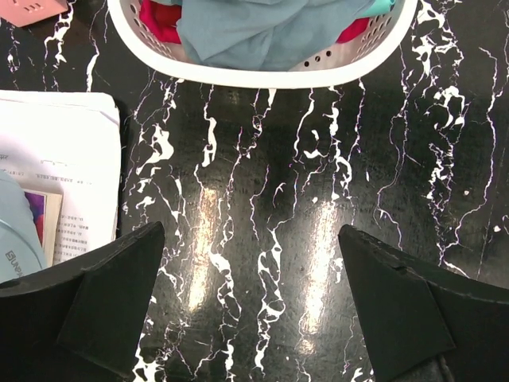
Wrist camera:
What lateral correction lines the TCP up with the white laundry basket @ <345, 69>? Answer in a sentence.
The lateral offset of the white laundry basket @ <345, 69> from the gripper fingertips is 6.9 cm right.
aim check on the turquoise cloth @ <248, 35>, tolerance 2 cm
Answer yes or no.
no
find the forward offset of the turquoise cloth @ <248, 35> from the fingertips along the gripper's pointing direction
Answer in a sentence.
Only counting the approach direction, the turquoise cloth @ <248, 35> is forward of the fingertip plane by 14.7 cm.
